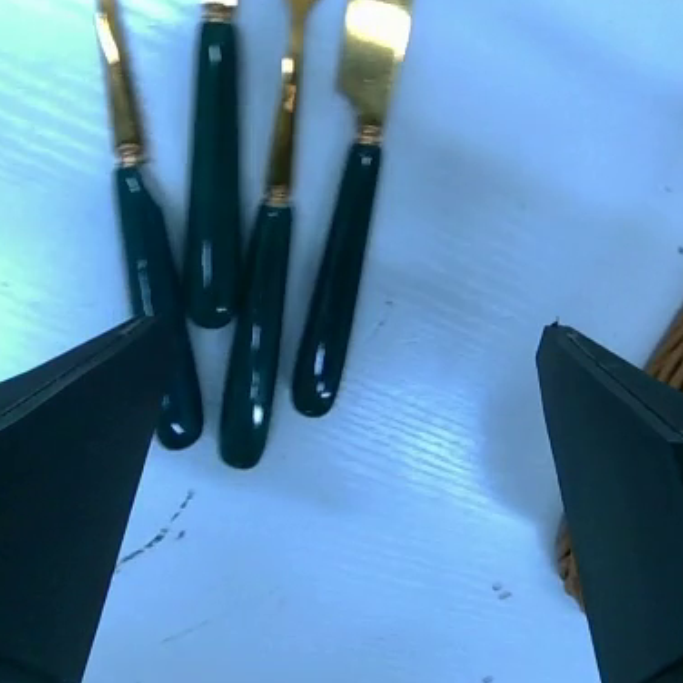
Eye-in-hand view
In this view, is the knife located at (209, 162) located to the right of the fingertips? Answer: No.
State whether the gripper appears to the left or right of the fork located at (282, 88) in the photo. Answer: right
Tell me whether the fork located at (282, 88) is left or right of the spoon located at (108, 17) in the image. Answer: right
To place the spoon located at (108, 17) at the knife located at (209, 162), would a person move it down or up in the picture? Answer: down
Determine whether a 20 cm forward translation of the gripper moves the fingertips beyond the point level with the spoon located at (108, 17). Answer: Yes.
